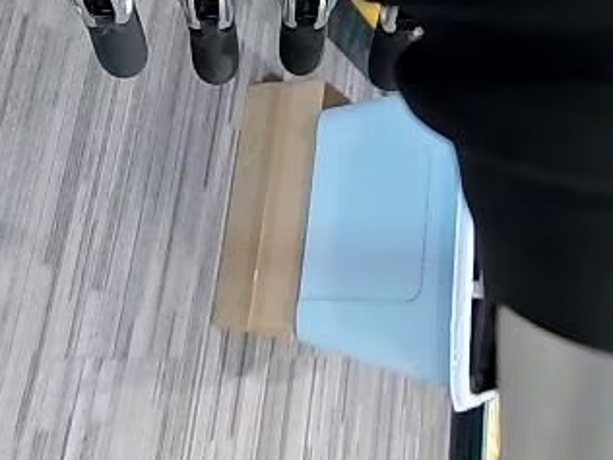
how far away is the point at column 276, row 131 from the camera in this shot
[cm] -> About 91.3 cm from the camera.
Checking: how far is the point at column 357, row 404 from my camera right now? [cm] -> I'd estimate 130.5 cm.
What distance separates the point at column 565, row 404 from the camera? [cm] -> The depth is 8.1 cm.
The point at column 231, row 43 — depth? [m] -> Close to 0.173 m.
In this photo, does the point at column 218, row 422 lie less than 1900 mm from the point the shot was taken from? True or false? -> true
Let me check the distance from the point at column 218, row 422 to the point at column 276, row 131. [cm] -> Estimated: 45.0 cm.
